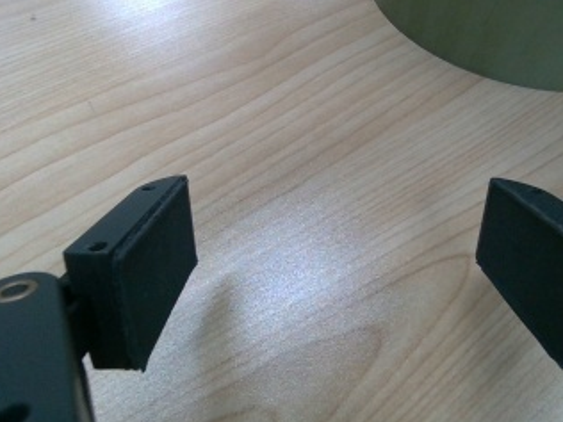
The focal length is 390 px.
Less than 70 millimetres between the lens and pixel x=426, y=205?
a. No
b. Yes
a.
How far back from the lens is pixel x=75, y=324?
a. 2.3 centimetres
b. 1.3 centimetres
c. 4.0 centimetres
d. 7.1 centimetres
d.
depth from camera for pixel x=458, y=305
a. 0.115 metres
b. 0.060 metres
a.
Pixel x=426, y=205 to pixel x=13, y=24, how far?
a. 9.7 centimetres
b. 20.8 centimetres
b.
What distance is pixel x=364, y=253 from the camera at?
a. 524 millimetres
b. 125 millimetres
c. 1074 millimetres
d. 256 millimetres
b.
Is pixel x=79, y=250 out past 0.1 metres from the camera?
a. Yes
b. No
b.
